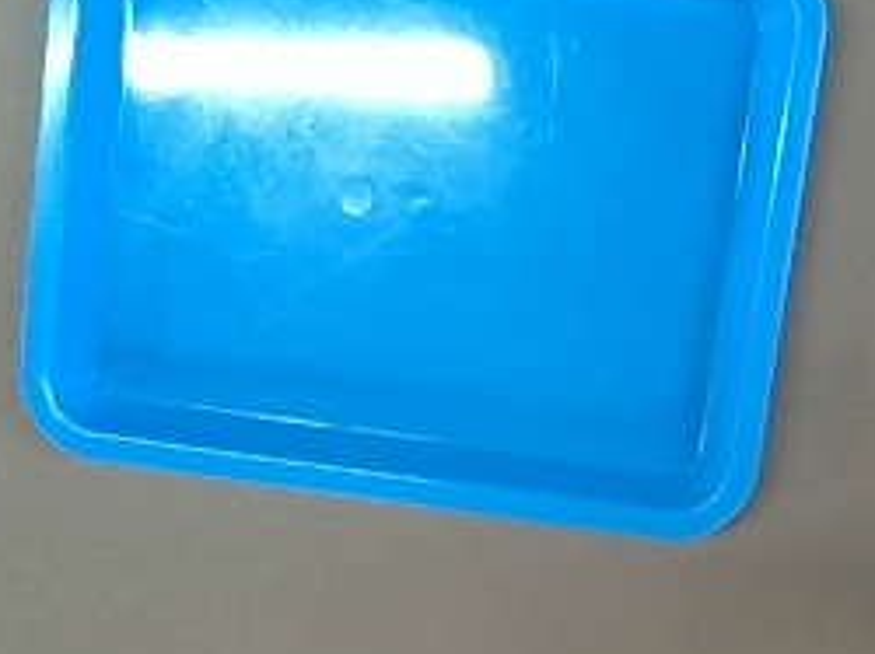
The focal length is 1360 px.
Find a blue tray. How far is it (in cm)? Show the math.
Position in the image: (414, 211)
Opposite edges: (40, 146), (793, 247)
Apparent size = sqrt((793 - 40)**2 + (247 - 146)**2) = 760 px
Physical size ~ 33.4 cm
Distance = focal length * physical size / apparent size = 1360 * 33.4 / 760 = 59.8 cm
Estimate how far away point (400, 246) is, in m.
0.62
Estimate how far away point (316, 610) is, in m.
0.65
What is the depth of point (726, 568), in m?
0.64
